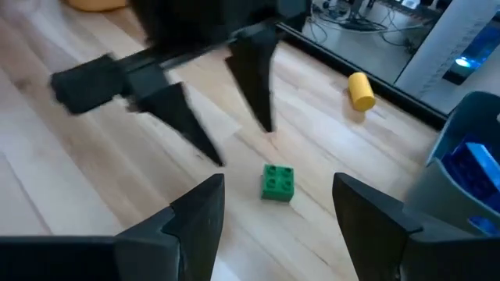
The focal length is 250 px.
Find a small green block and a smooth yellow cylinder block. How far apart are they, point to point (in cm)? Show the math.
Small green block: at (278, 175), depth ≈ 26.7 cm
Smooth yellow cylinder block: at (360, 88), depth ≈ 38.3 cm
Difference across the image ≈ 17.8 cm
Depth difference = 38.3 - 26.7 = 11.6 cm
Distance = √(difference across the image² + depth difference²) = √(17.8² + 11.6²) = 21.2 cm
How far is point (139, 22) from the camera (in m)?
0.168
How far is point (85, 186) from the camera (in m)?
0.247
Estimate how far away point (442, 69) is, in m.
1.189
